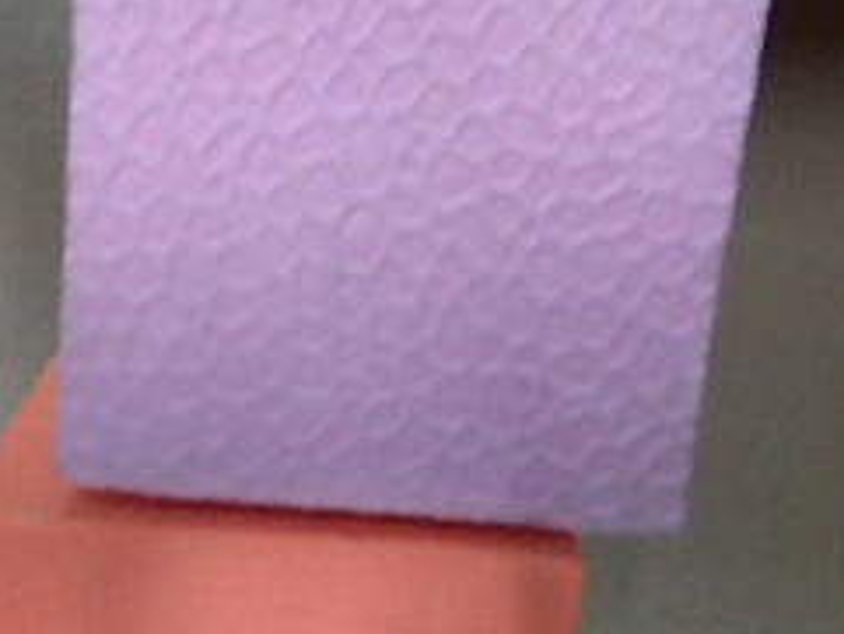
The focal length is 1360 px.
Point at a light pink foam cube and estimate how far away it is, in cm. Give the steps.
Location: (411, 96)
Opposite edges: (71, 149), (731, 203)
Span in pixels = √((731 - 71)² + (203 - 149)²) = 662 px
Physical span ≈ 5.8 cm
Distance = focal length × physical span / span in pixels = 1360 × 5.8 / 662 = 11.9 cm
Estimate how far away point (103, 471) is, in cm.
12.3
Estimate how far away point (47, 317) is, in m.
0.185
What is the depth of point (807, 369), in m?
0.188
